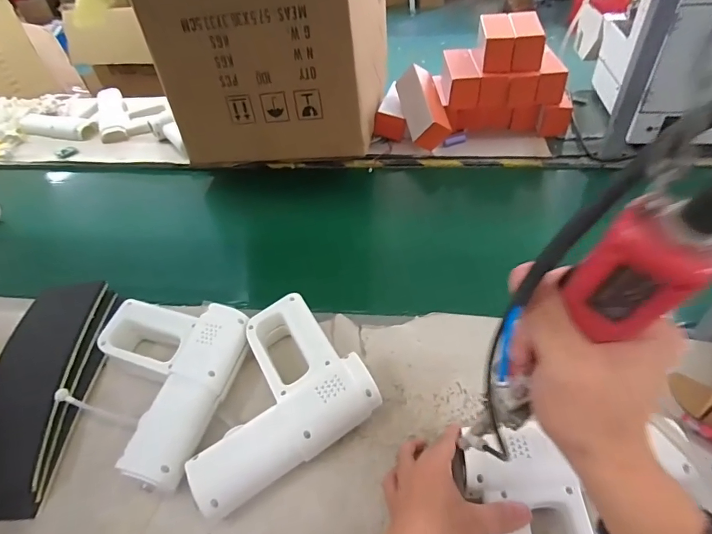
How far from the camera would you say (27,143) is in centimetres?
115.0

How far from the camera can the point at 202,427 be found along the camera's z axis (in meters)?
0.487

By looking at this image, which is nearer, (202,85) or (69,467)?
(69,467)

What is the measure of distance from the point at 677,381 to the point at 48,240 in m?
1.439

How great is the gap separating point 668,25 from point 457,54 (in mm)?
402

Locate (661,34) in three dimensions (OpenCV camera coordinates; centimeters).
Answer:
(49.4, -37.6, 69.6)

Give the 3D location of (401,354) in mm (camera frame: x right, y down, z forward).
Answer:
(58, 112, 553)

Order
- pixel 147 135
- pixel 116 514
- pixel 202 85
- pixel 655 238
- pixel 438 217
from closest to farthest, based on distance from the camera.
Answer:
pixel 655 238, pixel 116 514, pixel 202 85, pixel 438 217, pixel 147 135

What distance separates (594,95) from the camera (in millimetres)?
1053

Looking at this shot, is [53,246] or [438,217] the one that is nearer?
[438,217]

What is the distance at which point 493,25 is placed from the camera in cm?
91.4

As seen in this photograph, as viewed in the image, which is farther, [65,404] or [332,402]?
[65,404]

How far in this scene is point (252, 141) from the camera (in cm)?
85.3

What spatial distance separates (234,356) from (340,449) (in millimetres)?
168

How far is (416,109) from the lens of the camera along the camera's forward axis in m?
0.904

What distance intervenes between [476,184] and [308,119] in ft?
1.329

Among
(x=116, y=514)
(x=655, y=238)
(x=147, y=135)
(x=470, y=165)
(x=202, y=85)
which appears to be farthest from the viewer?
(x=147, y=135)

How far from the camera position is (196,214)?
3.387 feet

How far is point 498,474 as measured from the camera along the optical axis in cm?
40.5

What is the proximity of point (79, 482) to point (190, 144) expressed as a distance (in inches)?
24.93

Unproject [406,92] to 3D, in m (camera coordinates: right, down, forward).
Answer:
(0.108, -0.376, 0.927)

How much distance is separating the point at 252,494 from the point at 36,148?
116.4cm

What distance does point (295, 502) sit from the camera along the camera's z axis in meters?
0.439
